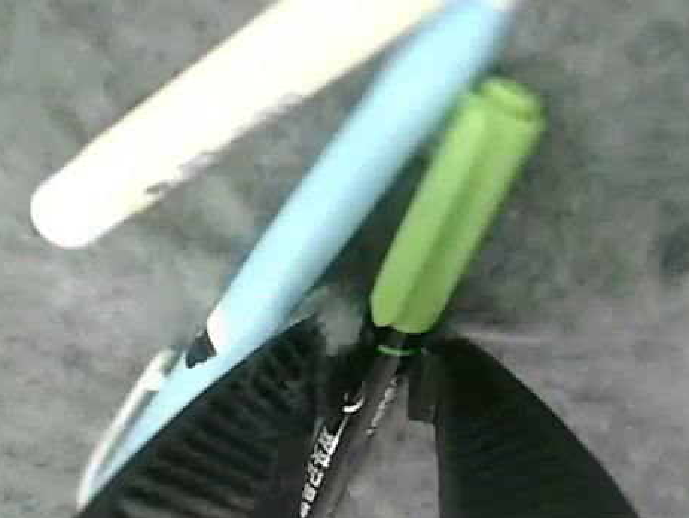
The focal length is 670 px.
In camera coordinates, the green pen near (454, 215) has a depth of 10 cm.
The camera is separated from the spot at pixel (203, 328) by 13 cm.
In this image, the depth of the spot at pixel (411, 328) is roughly 12 cm.
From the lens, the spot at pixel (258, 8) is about 9 cm away.
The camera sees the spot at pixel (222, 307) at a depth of 12 cm.
